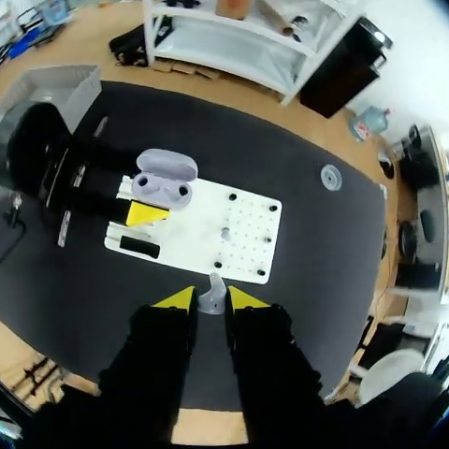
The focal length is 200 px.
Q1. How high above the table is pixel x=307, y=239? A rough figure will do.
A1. ~0 centimeters

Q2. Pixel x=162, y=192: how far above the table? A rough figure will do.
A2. ~19 centimeters

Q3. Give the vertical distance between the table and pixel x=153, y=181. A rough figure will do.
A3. ~19 centimeters

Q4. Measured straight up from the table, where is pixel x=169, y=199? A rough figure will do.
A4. ~19 centimeters

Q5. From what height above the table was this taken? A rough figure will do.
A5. ~34 centimeters

